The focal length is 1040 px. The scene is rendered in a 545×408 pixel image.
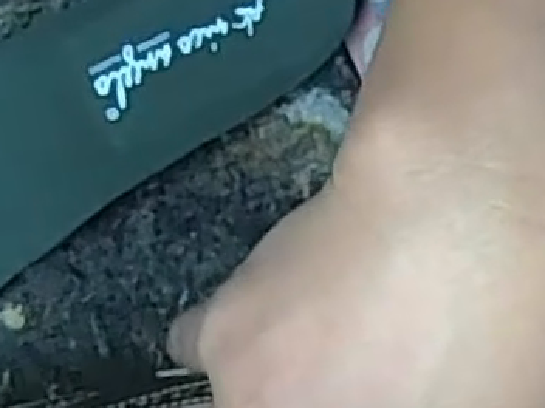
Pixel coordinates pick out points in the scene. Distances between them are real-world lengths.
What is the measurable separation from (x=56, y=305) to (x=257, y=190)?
8.9 cm

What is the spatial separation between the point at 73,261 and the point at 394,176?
20.6 centimetres

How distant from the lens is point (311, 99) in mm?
392

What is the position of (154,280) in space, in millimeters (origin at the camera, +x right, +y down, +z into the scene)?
(-45, 29, 390)

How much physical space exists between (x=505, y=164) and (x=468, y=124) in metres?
0.011

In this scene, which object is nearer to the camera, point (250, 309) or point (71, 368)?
point (250, 309)

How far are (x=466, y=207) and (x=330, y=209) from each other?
33mm

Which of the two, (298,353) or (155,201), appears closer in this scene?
(298,353)

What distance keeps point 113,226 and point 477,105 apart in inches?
8.18

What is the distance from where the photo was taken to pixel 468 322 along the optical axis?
216 millimetres

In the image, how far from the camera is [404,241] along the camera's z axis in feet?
0.712

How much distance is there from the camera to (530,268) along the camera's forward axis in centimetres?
21.3

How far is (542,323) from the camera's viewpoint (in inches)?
8.60

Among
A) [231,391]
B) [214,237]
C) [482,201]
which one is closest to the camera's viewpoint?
[482,201]

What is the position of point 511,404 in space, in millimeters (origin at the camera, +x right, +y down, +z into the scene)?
(49, 42, 224)

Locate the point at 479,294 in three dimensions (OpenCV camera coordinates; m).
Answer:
(0.041, 0.018, 0.215)

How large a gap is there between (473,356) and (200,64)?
20.2cm

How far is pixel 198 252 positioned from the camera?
388 millimetres

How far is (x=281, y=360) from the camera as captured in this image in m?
0.233

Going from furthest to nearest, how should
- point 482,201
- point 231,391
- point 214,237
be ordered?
point 214,237 → point 231,391 → point 482,201

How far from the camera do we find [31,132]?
397 millimetres

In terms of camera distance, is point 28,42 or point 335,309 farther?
point 28,42

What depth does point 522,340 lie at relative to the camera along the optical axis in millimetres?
219
